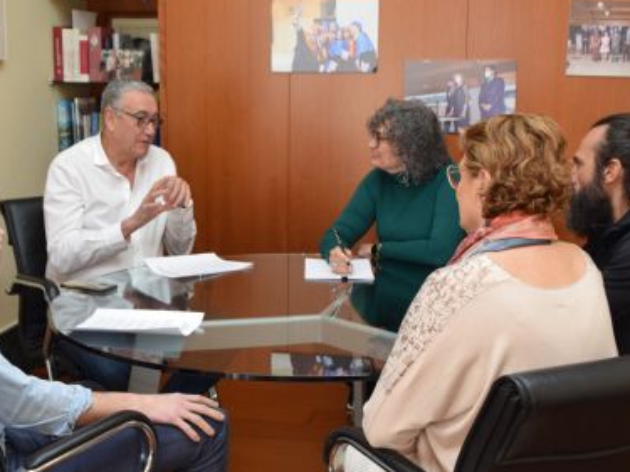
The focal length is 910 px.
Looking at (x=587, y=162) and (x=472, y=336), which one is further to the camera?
(x=587, y=162)

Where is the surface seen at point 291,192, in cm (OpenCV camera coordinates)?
(-11, -20, 419)

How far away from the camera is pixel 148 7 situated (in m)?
4.67

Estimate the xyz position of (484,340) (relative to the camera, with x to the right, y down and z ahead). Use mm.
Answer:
(280, 172, 1503)

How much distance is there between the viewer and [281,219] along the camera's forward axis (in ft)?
13.8

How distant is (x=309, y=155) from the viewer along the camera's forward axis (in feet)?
13.6

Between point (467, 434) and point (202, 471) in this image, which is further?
point (202, 471)

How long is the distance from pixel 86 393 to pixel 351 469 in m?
0.58

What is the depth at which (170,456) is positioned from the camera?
6.46ft

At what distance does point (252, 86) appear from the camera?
4125mm

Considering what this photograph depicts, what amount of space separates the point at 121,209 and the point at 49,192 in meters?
0.27

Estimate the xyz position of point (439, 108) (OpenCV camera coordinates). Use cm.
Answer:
(54, -56, 402)

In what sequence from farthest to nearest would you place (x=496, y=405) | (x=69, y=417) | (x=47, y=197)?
(x=47, y=197), (x=69, y=417), (x=496, y=405)

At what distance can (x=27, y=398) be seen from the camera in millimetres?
1777

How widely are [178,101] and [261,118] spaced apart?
1.29ft

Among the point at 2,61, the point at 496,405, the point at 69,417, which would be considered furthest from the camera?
the point at 2,61

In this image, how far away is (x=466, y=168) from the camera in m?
1.83

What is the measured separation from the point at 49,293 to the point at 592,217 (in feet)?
5.58

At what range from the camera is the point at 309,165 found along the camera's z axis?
13.7 feet

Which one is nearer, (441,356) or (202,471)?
(441,356)

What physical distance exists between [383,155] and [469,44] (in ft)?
3.32

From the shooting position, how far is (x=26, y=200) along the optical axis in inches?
133

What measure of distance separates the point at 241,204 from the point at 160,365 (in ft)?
7.40
